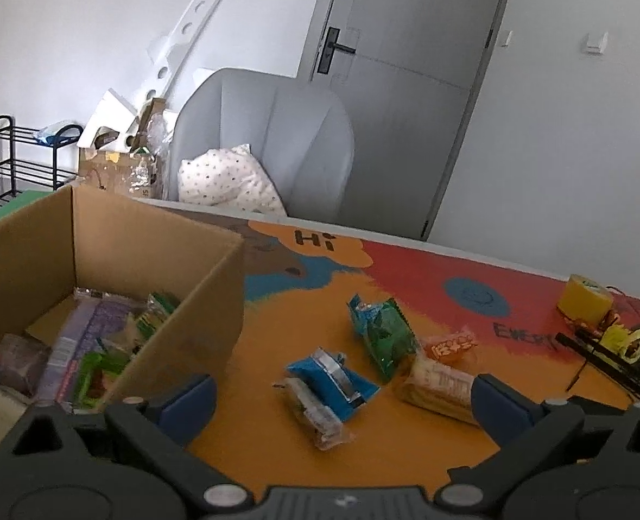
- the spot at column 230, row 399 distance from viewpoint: 27 cm
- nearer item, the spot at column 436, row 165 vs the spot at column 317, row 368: the spot at column 317, row 368
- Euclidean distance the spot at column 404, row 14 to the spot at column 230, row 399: 194 cm
